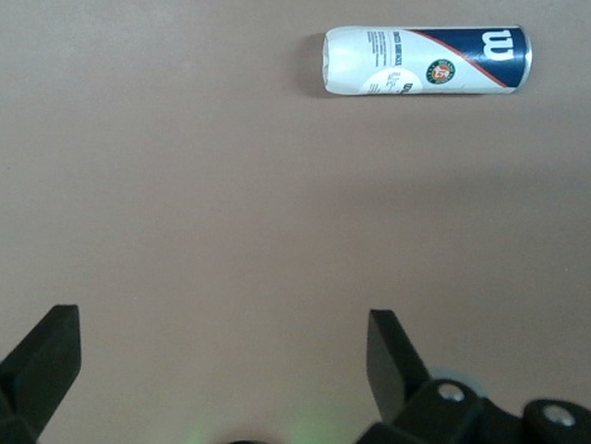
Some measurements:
**how far away is the can @ (368,58) from the camera in this shot**
It's about 515 millimetres away.

**Tell me how wide the can @ (368,58) is.**
Around 69 millimetres, I'd say.

**how big is the can @ (368,58) lengthwise**
I'd guess 216 millimetres.

